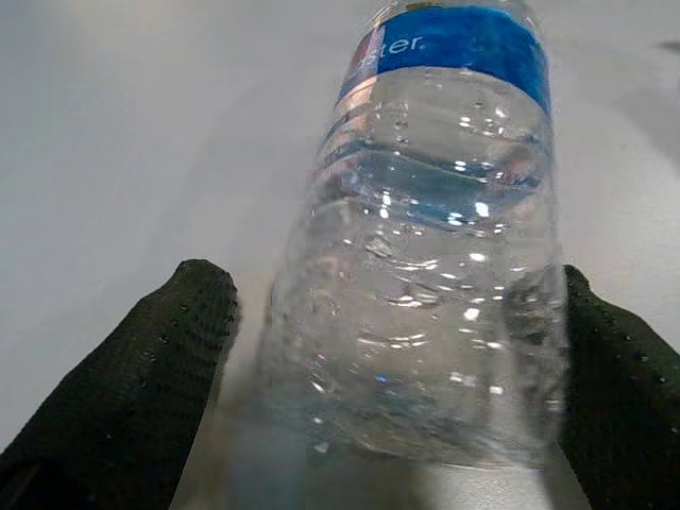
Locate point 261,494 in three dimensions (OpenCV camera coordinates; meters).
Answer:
(-0.015, 0.049, 0.084)

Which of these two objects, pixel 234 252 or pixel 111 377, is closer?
pixel 111 377

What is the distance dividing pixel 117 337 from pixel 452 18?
0.094 m

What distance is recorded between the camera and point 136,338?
68mm

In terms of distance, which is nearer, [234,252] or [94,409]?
[94,409]

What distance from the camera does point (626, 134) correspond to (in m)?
0.134

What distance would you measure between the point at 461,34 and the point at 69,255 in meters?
0.122

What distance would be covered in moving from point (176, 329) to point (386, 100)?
65 millimetres

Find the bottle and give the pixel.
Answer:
[426,267]

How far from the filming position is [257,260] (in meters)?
0.118

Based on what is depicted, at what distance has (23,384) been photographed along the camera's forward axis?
0.338 feet

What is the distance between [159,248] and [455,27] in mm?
97

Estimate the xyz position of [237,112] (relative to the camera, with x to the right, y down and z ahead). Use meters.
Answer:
(-0.038, -0.051, 0.157)

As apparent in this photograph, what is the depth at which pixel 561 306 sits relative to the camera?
76 mm

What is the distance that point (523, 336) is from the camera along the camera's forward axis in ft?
0.230

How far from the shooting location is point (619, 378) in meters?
0.066

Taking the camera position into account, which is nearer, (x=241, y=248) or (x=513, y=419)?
(x=513, y=419)

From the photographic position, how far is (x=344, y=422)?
7.5 centimetres
